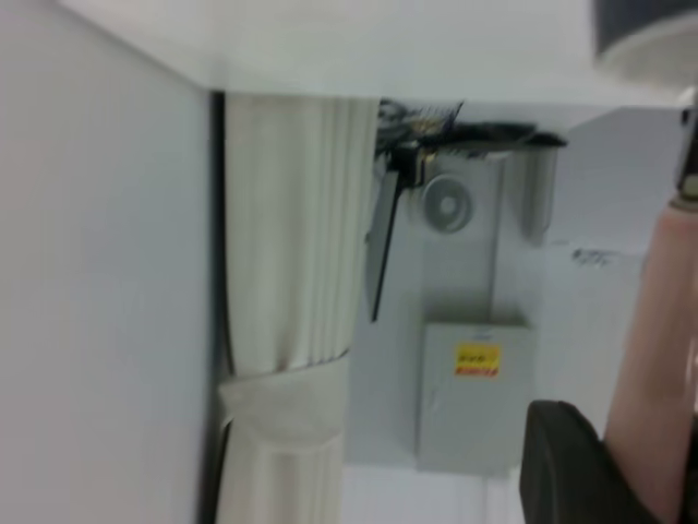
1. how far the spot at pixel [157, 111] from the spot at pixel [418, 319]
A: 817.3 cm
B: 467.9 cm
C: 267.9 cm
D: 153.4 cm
C
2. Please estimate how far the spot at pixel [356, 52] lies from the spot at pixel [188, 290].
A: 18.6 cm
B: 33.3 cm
B
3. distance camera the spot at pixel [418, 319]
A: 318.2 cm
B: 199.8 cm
A
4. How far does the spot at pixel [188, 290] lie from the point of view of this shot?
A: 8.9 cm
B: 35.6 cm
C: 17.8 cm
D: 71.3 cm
D
